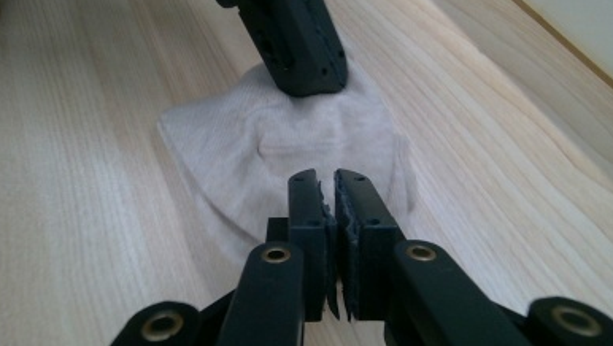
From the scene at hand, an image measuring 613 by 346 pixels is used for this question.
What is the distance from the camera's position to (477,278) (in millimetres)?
127

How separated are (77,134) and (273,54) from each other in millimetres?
94

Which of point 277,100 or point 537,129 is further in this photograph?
point 537,129

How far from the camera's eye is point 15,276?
0.118 m

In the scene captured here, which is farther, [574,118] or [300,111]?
[574,118]

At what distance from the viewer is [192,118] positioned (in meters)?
0.119

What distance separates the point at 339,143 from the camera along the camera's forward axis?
110 millimetres

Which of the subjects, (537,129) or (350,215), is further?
(537,129)

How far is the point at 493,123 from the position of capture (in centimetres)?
15.8

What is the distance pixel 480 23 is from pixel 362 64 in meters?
0.073

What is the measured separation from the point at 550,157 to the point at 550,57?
6.1cm

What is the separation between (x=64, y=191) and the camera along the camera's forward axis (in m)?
0.133

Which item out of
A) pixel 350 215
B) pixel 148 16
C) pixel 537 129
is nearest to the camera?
pixel 350 215

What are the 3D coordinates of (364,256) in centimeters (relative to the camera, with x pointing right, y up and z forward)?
(1.1, -1.6, 6.7)

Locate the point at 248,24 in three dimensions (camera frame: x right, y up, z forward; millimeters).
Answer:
(-19, 49, 114)

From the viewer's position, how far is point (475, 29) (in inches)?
7.27

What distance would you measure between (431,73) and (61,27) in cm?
18.8

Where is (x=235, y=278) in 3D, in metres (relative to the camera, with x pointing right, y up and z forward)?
(-0.025, -0.037, 0.120)

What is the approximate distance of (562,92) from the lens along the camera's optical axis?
168 millimetres

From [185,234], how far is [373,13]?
0.148 meters

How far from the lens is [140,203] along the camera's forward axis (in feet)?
0.435

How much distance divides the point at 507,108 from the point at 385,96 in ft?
0.187

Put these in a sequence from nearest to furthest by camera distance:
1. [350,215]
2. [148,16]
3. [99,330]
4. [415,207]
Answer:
[350,215], [99,330], [415,207], [148,16]
